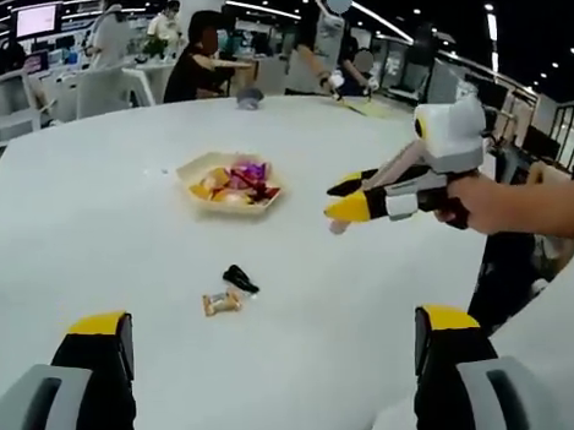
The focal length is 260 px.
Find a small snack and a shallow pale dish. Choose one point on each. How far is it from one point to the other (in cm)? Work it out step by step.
Small snack: at (222, 301), depth ≈ 28.1 cm
Shallow pale dish: at (192, 173), depth ≈ 50.7 cm
Gap across the image ≈ 19.3 cm
Depth gap = 50.7 − 28.1 = 22.6 cm
Distance = √(gap across the image² + depth gap²) = √(19.3² + 22.6²) = 29.7 cm
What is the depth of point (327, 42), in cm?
138.5
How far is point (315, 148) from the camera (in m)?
0.744
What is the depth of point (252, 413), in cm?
17.8
